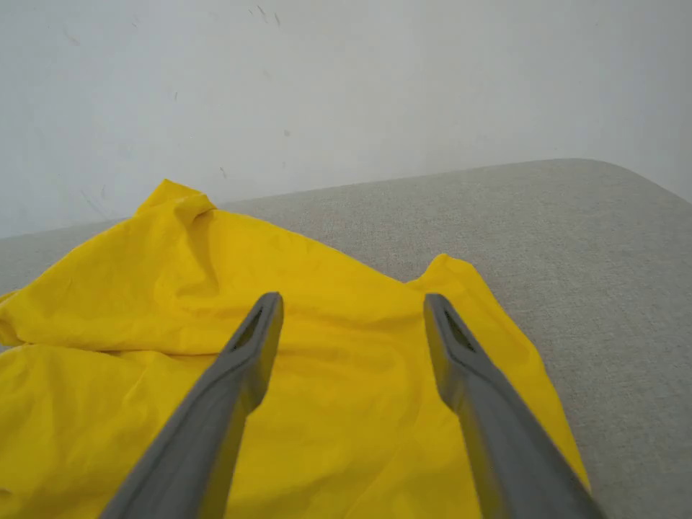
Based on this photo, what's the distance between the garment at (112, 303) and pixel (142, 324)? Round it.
3 cm

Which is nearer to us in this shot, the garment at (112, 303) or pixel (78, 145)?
The garment at (112, 303)

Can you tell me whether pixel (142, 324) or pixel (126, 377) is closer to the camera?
Pixel (126, 377)

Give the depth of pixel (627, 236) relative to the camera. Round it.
28 cm

